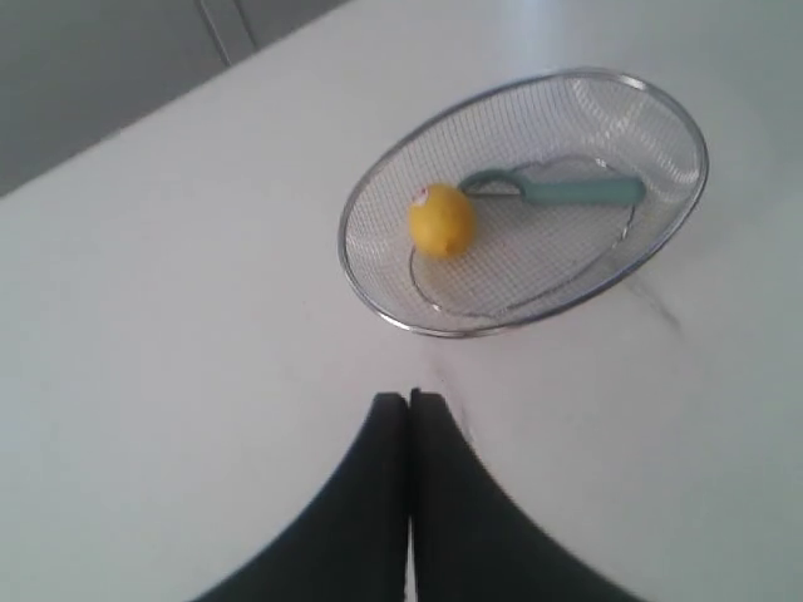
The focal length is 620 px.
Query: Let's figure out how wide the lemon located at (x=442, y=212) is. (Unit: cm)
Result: 5
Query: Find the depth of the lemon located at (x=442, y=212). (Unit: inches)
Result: 19
